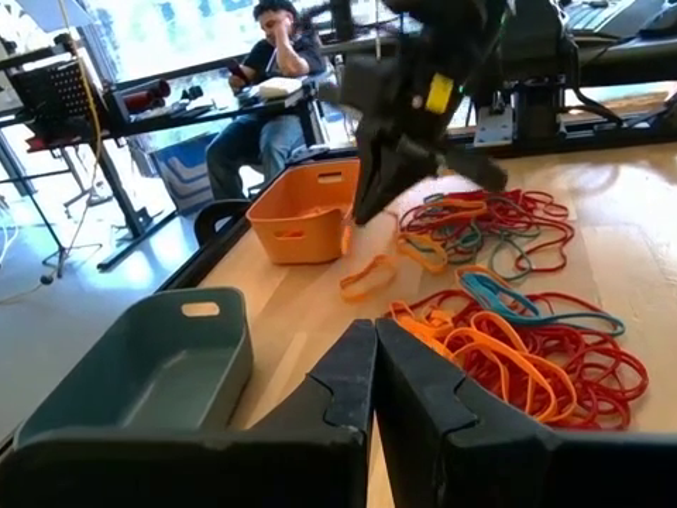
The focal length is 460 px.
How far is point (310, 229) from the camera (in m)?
0.454
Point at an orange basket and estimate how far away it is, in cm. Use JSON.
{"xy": [299, 239], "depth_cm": 46.3}
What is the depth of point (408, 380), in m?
0.073
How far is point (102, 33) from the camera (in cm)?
330.7
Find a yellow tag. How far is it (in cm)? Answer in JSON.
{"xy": [440, 83], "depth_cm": 33.9}
